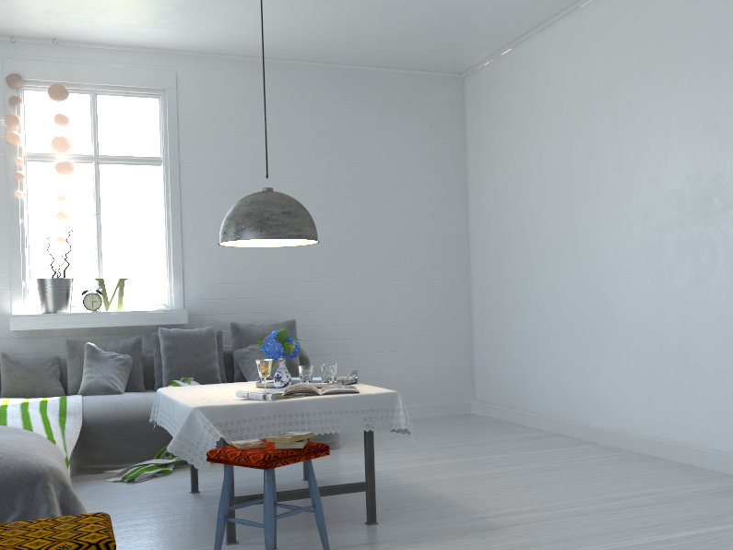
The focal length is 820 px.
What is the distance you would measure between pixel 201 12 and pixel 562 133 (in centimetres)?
323

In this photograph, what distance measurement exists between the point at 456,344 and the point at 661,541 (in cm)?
496

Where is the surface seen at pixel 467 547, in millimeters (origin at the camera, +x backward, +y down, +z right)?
(-3920, 1328, 494)

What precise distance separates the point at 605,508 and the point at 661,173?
8.64 ft

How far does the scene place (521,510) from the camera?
180 inches

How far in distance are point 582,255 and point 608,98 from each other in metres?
1.30

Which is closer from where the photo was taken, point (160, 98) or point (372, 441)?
point (372, 441)

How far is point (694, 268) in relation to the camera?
5633 mm

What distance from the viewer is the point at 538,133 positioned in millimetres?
7522

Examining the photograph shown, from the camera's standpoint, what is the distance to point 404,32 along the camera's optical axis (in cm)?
755

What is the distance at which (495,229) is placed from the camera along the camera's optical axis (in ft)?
27.3

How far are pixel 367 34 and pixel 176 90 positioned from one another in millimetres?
1901

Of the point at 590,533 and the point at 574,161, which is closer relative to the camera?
the point at 590,533

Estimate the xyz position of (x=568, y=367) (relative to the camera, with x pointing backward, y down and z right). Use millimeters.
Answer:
(-7107, 815, 1777)

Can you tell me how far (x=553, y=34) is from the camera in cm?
728

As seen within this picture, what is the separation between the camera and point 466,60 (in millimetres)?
8432

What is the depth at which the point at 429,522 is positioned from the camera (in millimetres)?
4406

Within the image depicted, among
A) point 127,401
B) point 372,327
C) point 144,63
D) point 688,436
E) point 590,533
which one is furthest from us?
point 372,327

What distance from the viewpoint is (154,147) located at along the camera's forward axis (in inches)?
311

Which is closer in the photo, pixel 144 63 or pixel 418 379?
pixel 144 63

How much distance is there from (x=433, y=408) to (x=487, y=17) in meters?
3.96

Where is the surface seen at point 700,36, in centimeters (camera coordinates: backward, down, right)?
(-558, -163, 228)

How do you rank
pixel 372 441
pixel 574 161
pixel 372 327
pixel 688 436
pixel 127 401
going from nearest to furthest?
pixel 372 441 < pixel 688 436 < pixel 127 401 < pixel 574 161 < pixel 372 327
